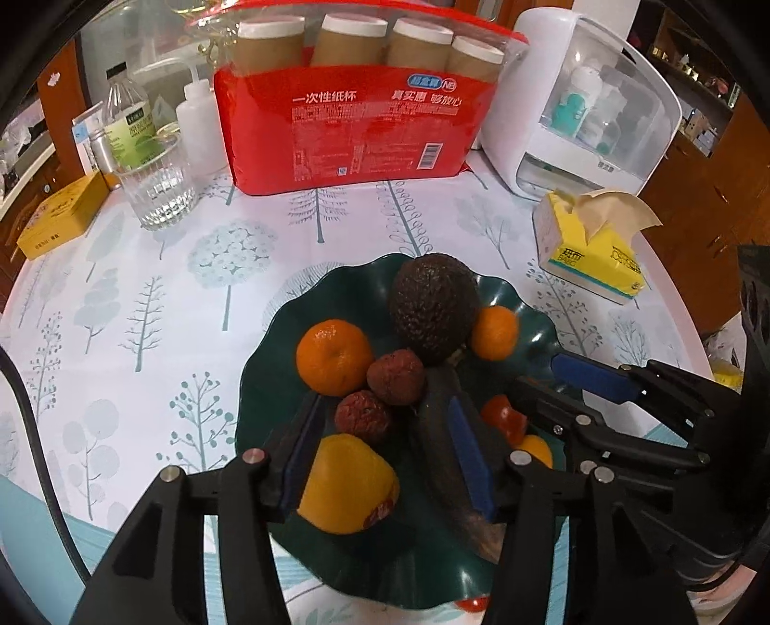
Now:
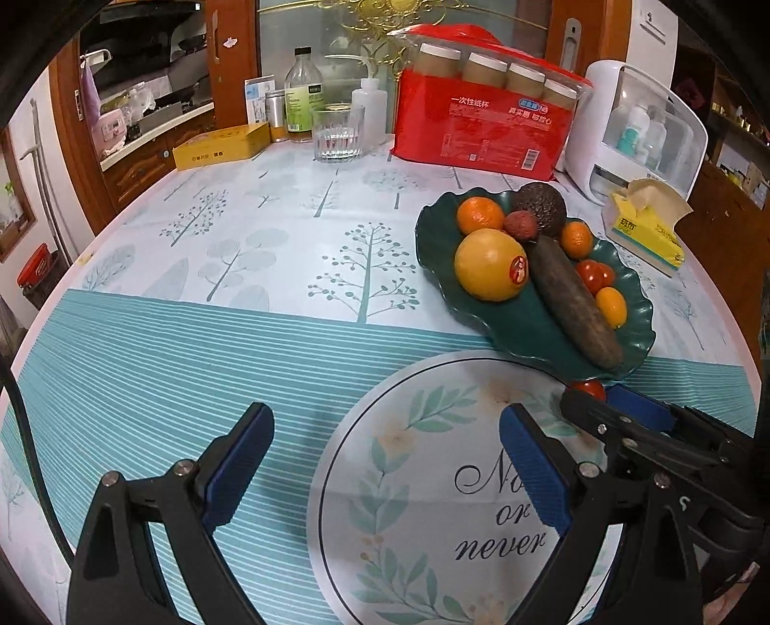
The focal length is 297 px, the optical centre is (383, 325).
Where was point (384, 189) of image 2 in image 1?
[212, 280]
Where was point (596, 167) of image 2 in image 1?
[526, 156]
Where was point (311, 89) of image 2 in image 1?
[130, 119]
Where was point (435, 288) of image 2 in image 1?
hidden
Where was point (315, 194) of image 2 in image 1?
[134, 316]
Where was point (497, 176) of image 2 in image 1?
[382, 188]
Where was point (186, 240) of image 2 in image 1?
[44, 417]
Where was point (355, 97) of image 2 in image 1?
[180, 116]
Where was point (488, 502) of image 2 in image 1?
out of view
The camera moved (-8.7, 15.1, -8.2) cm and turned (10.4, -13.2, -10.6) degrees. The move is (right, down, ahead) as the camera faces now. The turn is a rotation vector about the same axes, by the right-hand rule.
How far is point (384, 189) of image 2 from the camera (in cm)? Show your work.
Same point in image 1: (212, 280)
Lens distortion: too large to triangulate
Estimated depth ≈ 33.6 cm
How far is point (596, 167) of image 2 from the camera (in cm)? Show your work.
Same point in image 1: (526, 156)
Lens distortion: too large to triangulate
Estimated depth ≈ 34.7 cm
